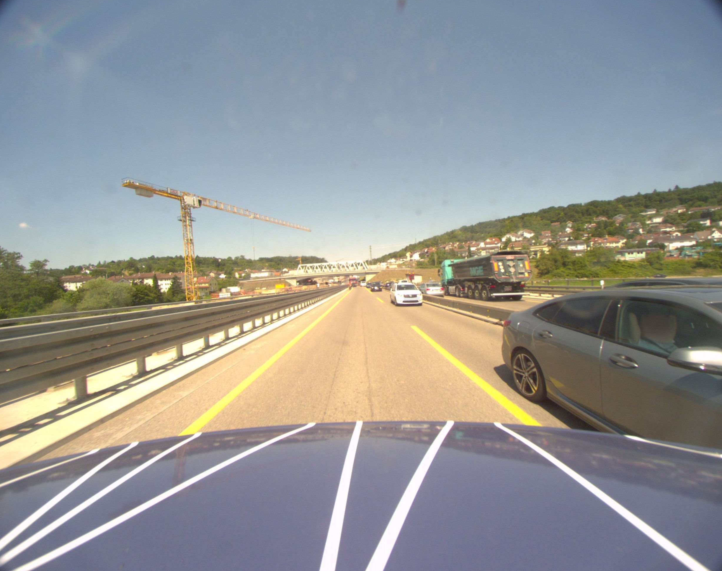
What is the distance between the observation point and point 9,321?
3031 cm

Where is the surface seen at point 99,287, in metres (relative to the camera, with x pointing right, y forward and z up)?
(-69.58, 71.27, -0.56)

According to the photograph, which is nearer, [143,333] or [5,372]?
[5,372]

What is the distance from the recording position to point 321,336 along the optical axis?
8.63 meters

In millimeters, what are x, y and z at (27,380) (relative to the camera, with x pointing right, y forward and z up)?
(-3591, 2873, -1018)

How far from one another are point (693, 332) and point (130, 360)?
7339 millimetres

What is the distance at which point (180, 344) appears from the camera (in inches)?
216

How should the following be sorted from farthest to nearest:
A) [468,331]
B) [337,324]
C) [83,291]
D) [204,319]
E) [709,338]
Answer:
[83,291] > [337,324] > [468,331] > [204,319] > [709,338]

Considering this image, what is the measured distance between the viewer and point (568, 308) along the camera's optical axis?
10.3 ft

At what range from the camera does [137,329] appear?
4.45 m

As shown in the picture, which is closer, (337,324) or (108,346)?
(108,346)

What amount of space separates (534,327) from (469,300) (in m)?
18.7

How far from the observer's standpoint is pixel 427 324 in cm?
1038

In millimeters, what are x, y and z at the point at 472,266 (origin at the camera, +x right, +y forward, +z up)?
(8634, 20869, 1441)

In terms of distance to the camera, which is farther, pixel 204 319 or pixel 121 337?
pixel 204 319

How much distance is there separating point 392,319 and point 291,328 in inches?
174

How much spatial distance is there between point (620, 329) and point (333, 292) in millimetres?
35597

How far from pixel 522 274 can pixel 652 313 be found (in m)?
15.4

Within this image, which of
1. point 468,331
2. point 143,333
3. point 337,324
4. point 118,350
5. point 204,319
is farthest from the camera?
point 337,324

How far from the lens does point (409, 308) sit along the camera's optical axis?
54.4 ft

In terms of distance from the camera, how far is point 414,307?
55.5 feet

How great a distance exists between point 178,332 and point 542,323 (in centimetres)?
631

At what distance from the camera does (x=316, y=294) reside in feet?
72.0
